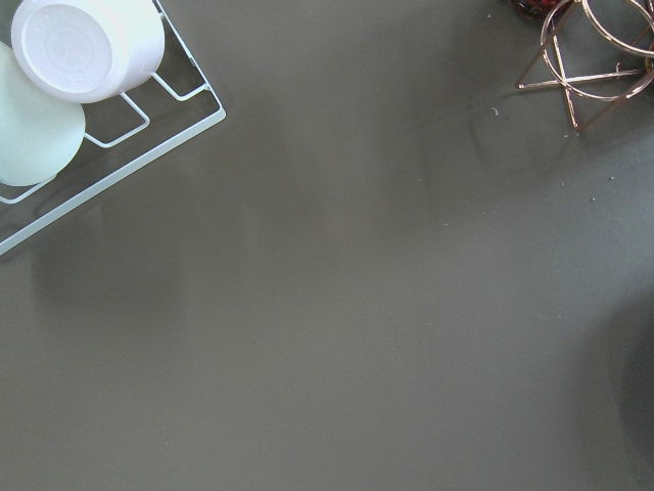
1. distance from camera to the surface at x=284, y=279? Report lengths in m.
It's 0.379 m away.
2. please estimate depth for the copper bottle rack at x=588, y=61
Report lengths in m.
0.400 m or so.
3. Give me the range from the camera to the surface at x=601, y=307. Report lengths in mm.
371 mm or so.
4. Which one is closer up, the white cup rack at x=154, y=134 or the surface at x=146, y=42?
It looks like the surface at x=146, y=42 is nearer.
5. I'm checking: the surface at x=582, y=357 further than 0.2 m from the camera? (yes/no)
yes
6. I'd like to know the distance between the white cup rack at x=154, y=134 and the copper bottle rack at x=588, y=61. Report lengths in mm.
It comes to 370 mm.
